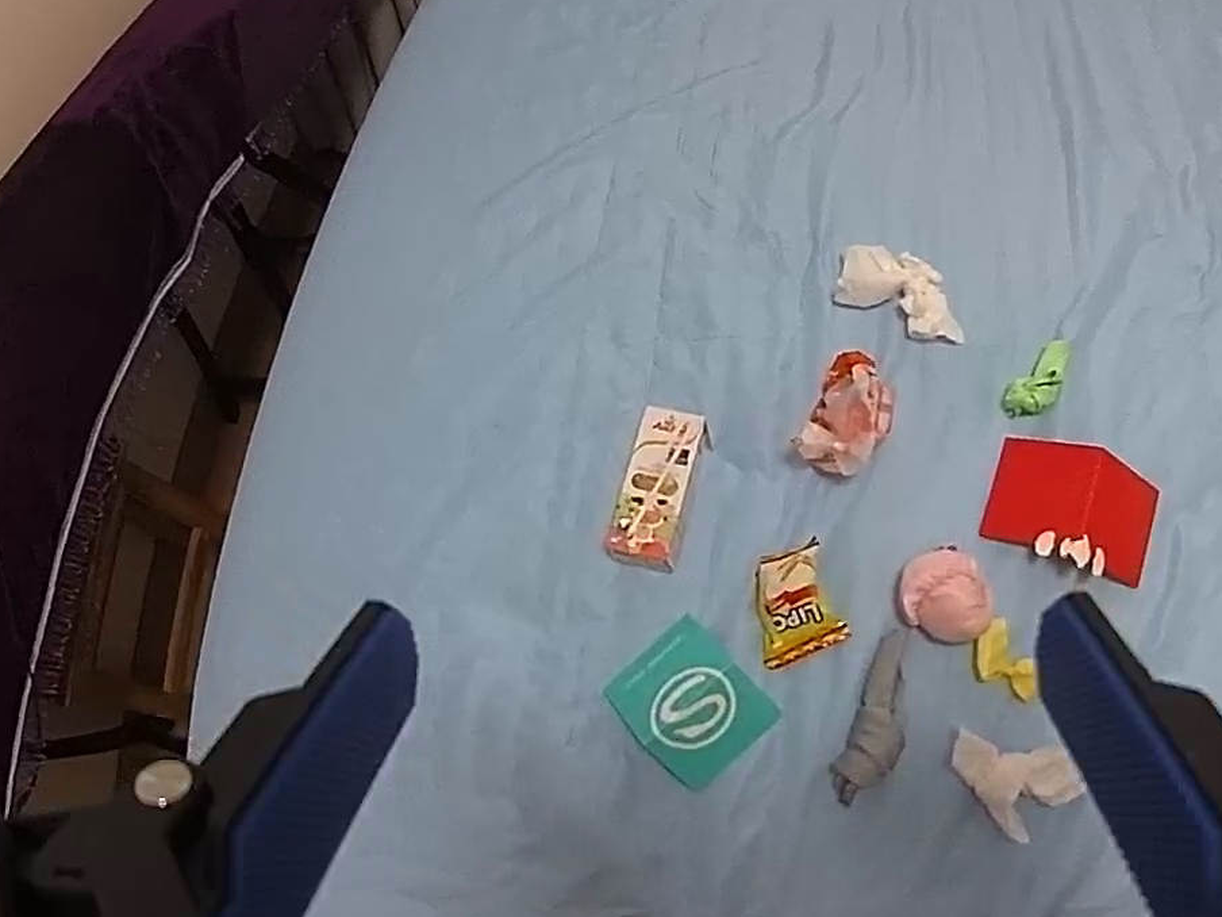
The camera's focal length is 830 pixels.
Prompt: which of the red box and the white tissue does the camera see from farther away
A. the red box
B. the white tissue
Response: B

Prompt: What width must the gripper clear to close on the pink ball?
A. 0.067 metres
B. 0.135 metres
Response: A

Prompt: Give the 3D distance separating the pink ball at (944, 594) and the blue bed sheet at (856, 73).
A. 0.876 metres
B. 0.550 metres
Response: B

Prompt: Tell me how far into the scene the yellow chip bag sits, measured from the camera.
A. 0.577 metres
B. 0.151 metres
C. 0.295 metres
Response: A

Prompt: which is nearer, the snack carton or the blue bed sheet
A. the snack carton
B. the blue bed sheet
Response: A

Prompt: depth of the red-white crumpled wrapper
A. 0.411 metres
B. 0.882 metres
C. 0.602 metres
Response: C

